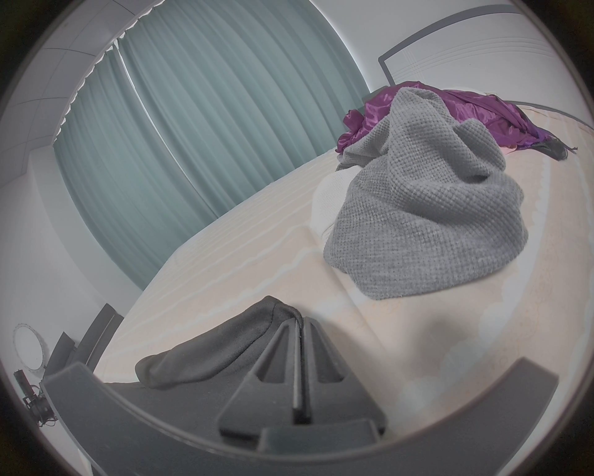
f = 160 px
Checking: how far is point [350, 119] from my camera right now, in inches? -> 7.9 in.
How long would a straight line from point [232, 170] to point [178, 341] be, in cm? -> 125.7 cm.
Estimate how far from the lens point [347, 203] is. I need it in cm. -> 13.4 cm.
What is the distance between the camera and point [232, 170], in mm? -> 1159 mm.
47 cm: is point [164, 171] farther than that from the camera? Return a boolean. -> True
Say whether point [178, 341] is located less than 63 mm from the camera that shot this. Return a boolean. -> False
